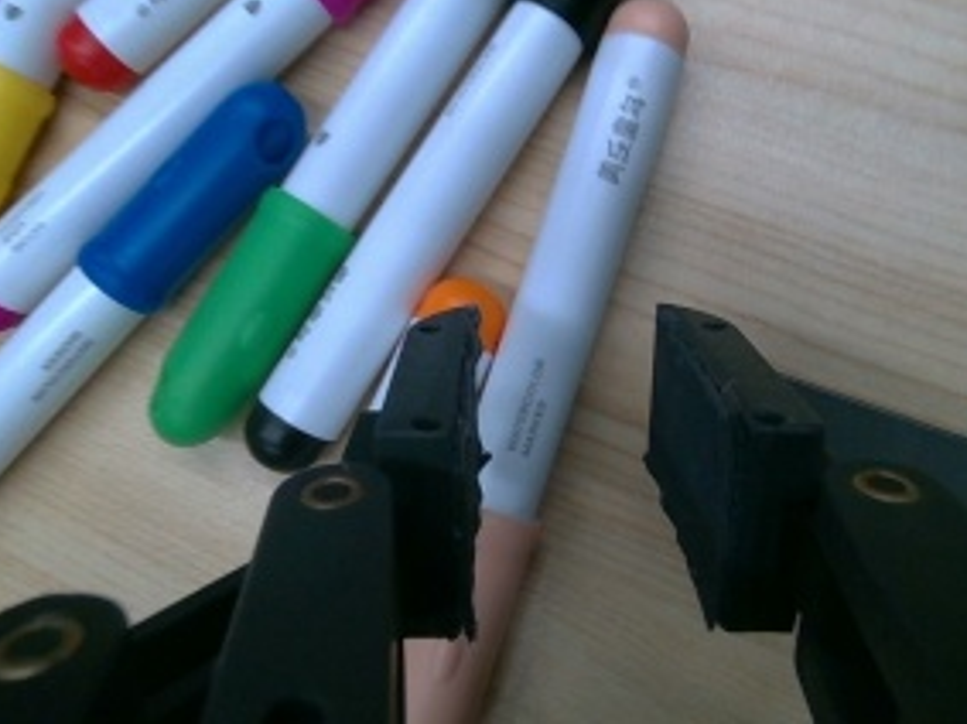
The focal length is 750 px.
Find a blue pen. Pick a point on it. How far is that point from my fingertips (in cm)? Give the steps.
Where the fingertips would meet: pixel (563, 357), depth ≈ 11.2 cm
Blue pen: pixel (141, 257), depth ≈ 13.0 cm
Forward = object depth - fingertip depth = 13.0 - 11.2 = 1.8 cm
Right of the fingertips ≈ -7.2 cm
Down from the fingertips ≈ -1.6 cm
Total distance = sqrt(forward^2 + right^2 + down^2) = sqrt(1.8^2 + (-7.2)^2 + (-1.6)^2) = 7.6 cm
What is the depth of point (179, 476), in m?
0.139
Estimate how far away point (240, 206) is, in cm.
13.5
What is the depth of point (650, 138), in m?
0.126
